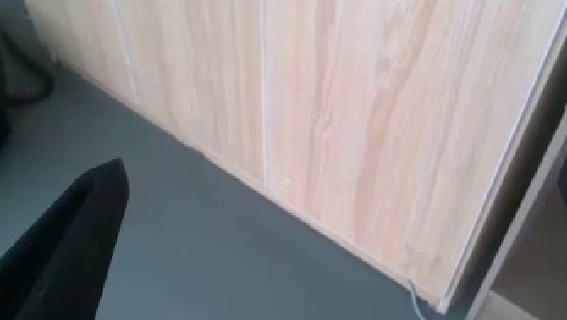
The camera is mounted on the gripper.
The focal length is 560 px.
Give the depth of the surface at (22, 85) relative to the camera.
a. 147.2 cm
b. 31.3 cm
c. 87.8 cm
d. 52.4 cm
a
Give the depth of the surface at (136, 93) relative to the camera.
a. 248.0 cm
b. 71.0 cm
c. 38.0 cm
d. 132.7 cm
d
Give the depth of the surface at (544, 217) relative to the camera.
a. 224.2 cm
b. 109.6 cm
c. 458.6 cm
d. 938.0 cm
b
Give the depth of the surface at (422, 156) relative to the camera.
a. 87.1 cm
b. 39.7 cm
a
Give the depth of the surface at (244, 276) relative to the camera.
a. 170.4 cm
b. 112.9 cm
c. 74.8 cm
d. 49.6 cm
b
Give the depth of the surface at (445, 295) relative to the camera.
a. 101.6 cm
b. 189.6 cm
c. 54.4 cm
a
